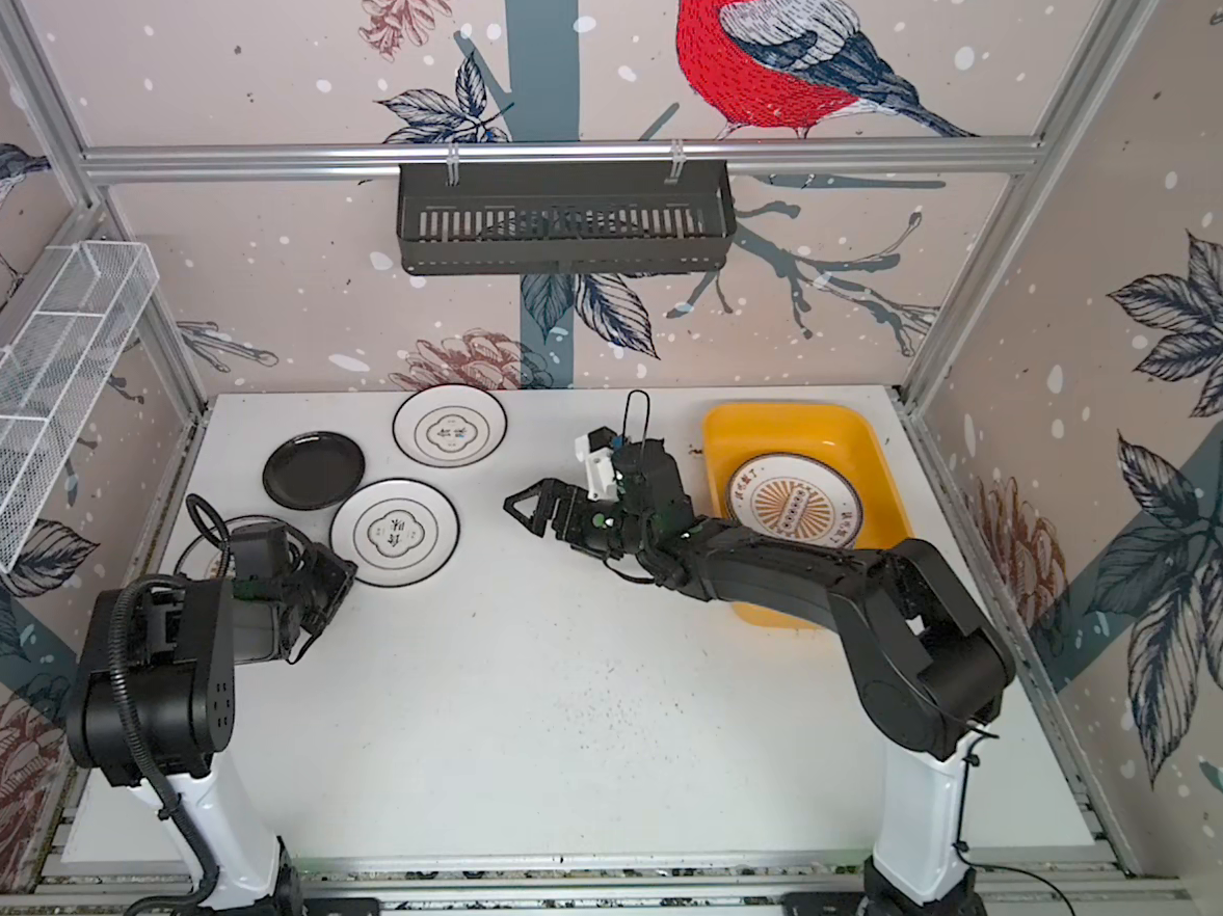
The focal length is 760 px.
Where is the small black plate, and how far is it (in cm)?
(313, 469), 112.7 cm
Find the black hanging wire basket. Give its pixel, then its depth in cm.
(635, 225), 106.6 cm
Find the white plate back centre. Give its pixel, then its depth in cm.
(439, 426), 118.4 cm
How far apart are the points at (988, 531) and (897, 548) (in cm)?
64.4
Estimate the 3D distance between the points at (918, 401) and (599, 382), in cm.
52.8
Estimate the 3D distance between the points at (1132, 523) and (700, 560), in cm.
50.3
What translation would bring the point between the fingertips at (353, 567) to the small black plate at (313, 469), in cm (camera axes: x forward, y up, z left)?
11.3, 13.0, 8.5
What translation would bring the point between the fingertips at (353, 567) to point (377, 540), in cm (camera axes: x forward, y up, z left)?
3.0, 3.3, -2.7
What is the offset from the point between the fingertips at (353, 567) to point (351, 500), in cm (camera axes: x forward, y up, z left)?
5.5, 8.8, 1.5
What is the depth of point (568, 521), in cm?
83.8
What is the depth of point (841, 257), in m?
1.084
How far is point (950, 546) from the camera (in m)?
1.052
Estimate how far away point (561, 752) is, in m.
0.876
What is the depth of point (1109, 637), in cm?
85.7
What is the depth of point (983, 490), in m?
1.091
